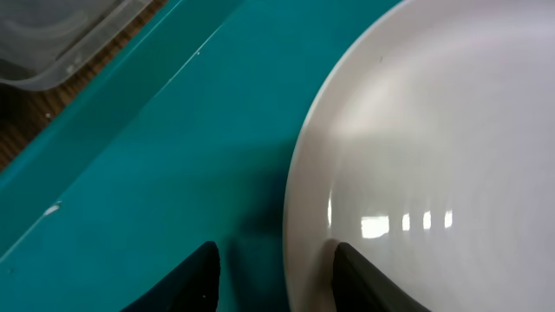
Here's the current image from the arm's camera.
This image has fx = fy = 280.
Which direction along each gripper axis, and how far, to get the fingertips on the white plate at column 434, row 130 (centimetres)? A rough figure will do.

6 centimetres right, 4 centimetres up, 3 centimetres forward.

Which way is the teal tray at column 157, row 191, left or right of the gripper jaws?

Left.

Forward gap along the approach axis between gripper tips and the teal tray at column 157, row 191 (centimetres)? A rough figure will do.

3 centimetres.

